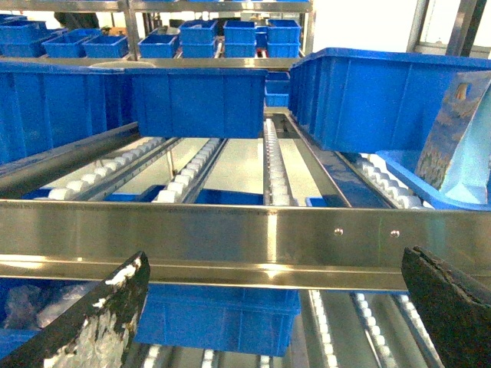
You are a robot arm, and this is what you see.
<question>What direction, left or right, puts the gripper in line with the flower gift bag @ (456, 137)?</question>
<answer>Right.</answer>
<question>How far must I translate sideways so my jaws align with the shallow blue tray @ (417, 180)? A rough figure will do.</question>
<answer>Right by 20 cm.</answer>
<question>Robot, is the conveyor @ (229, 238) under 50 cm from your finger tips? True or false?</question>
<answer>True.</answer>
<question>What forward advance puts the fingertips level with the flower gift bag @ (456, 137)? A rough figure will do.</question>
<answer>27 cm.</answer>
<question>Determine the axial distance between the fingertips and the shallow blue tray @ (417, 180). A rough figure will do.</question>
<answer>26 cm.</answer>
